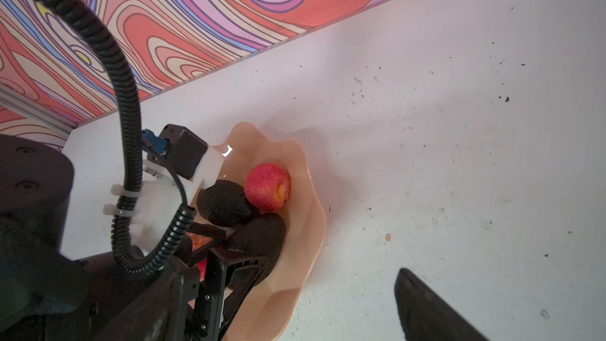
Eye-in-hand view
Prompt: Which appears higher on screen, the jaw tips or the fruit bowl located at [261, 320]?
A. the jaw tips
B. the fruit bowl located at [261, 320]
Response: A

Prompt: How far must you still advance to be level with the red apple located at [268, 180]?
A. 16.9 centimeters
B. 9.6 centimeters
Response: A

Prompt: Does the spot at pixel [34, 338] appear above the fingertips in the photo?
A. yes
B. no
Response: B

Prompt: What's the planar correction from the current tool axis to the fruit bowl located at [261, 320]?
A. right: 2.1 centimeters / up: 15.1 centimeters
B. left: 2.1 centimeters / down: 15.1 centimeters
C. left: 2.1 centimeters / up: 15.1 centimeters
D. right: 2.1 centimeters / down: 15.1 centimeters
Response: B

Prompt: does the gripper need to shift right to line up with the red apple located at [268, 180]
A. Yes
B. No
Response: B

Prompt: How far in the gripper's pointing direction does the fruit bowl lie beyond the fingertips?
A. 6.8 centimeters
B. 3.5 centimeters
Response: A

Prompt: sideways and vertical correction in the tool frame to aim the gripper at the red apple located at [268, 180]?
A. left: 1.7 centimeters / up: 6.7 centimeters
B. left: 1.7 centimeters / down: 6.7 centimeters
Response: B

